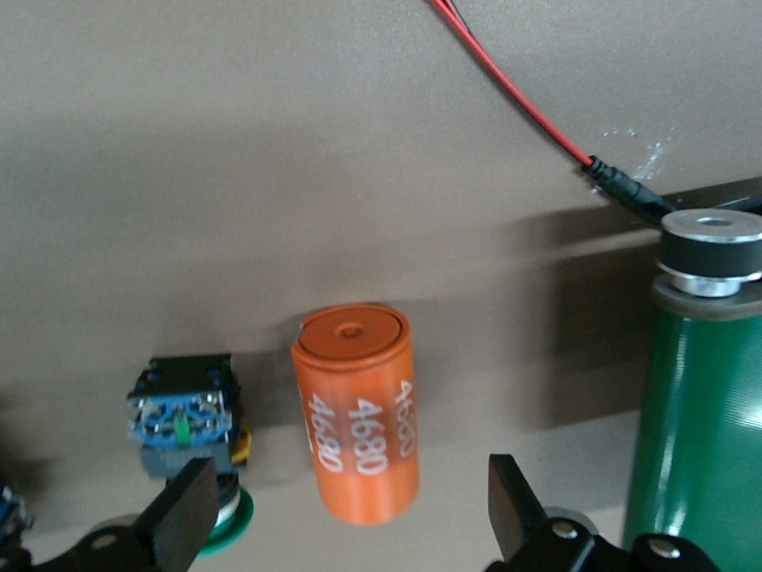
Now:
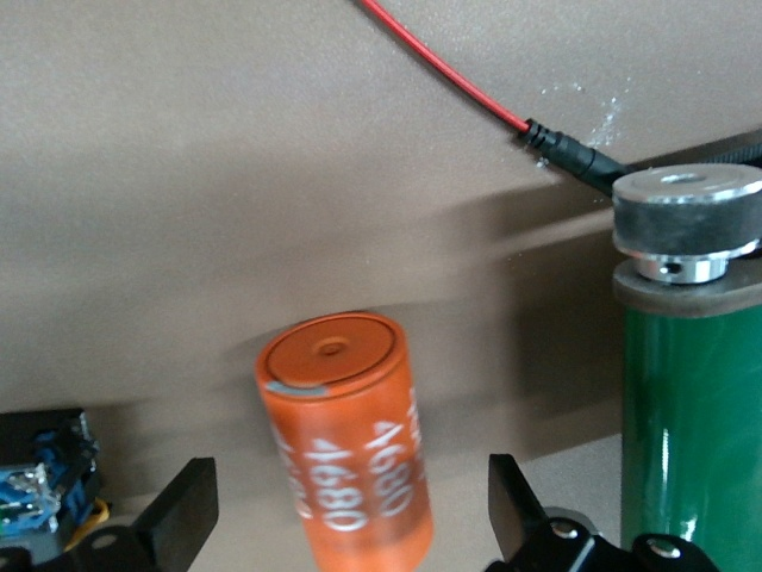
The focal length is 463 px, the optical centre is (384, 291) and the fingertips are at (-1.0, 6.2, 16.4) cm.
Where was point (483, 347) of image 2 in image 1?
[529, 331]
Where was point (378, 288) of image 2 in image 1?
[438, 281]
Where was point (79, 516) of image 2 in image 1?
[235, 436]
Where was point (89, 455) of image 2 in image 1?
[238, 390]
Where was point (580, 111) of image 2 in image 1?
[631, 151]
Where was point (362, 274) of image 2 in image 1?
[424, 269]
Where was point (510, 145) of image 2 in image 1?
[573, 174]
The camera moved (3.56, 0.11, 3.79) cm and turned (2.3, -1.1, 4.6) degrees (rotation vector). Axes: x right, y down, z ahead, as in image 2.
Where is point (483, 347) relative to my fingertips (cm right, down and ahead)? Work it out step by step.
Same point in image 1: (529, 331)
Lens distortion: small
Corrected for the turn = (529, 331) rotated by (-2.3, 1.1, -4.6) degrees = (543, 338)
Parallax in x = 543 - 483 = 60 px
Pixels from centre = 543 - 384 = 159 px
Depth = (focal length * move right - pixels from centre * move ahead) / parallax = (463 * 3.56 - 159 * 3.79) / 60 = (1648.28 - 602.61) / 60 = 1045.67 / 60 = 17.4 cm
Right of the camera = (x - centre x) * depth / focal length = (483 - 384) * 17.4 / 463 = 3.7 cm
Down from the camera = (y - centre y) * depth / focal length = (347 - 291) * 17.4 / 463 = 2.1 cm
From the fingertips = (right, down, depth) - fingertips = (3.7, 2.1, 17.4) - (-1.0, 6.2, 16.4) = (4.7, -4.1, 1.0) cm
Between the fingers? no
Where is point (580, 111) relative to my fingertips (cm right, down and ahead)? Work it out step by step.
Same point in image 1: (631, 151)
Lens distortion: small
Corrected for the turn = (631, 151) rotated by (-2.3, 1.1, -4.6) degrees = (628, 150)
Parallax in x = 628 - 580 = 48 px
Pixels from centre = 628 - 384 = 244 px
Depth = (focal length * move right - pixels from centre * move ahead) / parallax = (463 * 3.56 - 244 * 3.79) / 48 = (1648.28 - 924.76) / 48 = 723.52 / 48 = 15.1 cm
Right of the camera = (x - centre x) * depth / focal length = (580 - 384) * 15.1 / 463 = 6.4 cm
Down from the camera = (y - centre y) * depth / focal length = (111 - 291) * 15.1 / 463 = -5.9 cm
From the fingertips = (right, down, depth) - fingertips = (6.4, -5.9, 15.1) - (-1.0, 6.2, 16.4) = (7.4, -12.1, -1.3) cm
Between the fingers? no
